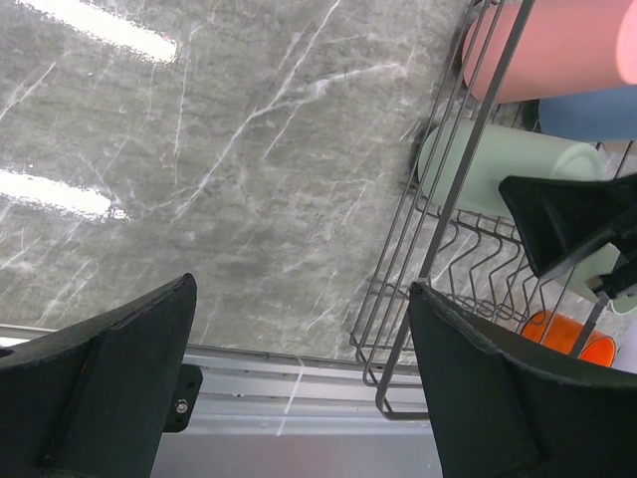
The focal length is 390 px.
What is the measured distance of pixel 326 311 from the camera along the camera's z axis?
1.375 feet

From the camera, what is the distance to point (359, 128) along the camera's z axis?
1.213 feet

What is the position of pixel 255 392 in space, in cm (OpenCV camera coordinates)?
(-6.6, 16.1, 41.3)

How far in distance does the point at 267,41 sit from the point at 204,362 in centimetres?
29.7

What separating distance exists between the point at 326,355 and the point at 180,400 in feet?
0.521

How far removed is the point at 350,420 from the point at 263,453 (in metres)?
0.112

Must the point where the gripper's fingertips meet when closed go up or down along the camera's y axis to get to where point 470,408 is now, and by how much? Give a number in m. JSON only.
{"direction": "down", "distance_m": 0.021}

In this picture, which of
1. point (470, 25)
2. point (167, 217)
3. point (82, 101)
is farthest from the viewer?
point (470, 25)

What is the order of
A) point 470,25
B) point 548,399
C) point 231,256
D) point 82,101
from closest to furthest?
point 548,399, point 82,101, point 231,256, point 470,25

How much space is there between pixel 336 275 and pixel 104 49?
0.916 feet

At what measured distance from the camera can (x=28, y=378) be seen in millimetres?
64

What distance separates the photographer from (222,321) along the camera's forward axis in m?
0.374

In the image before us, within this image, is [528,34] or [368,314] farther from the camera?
[368,314]

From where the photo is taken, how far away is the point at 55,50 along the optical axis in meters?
0.264

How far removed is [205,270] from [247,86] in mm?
163

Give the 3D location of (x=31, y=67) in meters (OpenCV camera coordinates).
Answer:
(-0.194, -0.118, 0.261)

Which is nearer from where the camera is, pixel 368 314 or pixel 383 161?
pixel 383 161

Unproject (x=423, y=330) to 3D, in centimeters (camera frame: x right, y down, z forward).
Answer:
(3.5, 2.9, 12.7)

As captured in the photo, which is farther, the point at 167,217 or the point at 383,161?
the point at 383,161

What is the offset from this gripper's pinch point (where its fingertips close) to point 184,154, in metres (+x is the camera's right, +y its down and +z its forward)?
(-0.102, -0.088, 0.167)

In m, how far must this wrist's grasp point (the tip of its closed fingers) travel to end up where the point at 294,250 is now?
0.233

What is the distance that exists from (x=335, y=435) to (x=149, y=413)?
1.385ft

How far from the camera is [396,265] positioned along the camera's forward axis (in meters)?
0.437

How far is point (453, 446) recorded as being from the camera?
99 millimetres

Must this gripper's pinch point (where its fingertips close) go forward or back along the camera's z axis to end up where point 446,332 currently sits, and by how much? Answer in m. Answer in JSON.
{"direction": "back", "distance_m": 0.045}

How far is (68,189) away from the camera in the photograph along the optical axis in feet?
0.956

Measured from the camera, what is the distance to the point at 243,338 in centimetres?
39.0
